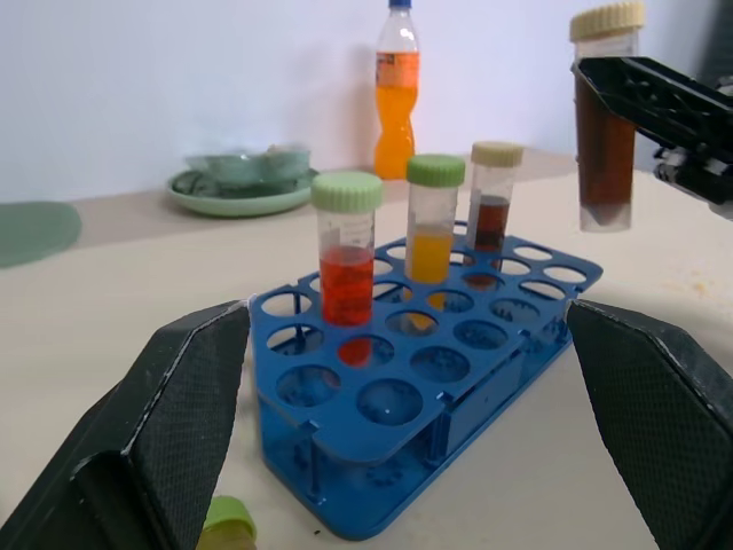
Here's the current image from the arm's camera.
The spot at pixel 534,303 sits 26.6 centimeters from the camera.
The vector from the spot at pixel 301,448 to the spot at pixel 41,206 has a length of 52.1 centimeters.
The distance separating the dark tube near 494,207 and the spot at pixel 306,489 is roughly 22.0 centimeters.
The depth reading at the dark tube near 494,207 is 31.6 centimeters.
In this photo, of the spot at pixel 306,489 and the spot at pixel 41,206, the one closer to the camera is the spot at pixel 306,489.
